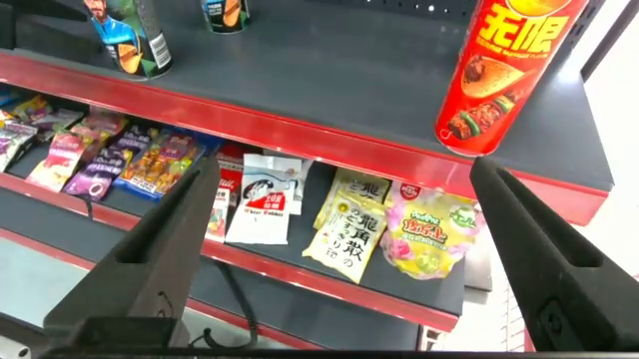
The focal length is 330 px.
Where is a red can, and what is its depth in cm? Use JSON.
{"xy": [520, 28], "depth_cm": 22.6}
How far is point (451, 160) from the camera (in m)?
0.328
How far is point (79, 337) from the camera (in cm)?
6.1
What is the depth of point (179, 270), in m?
0.091
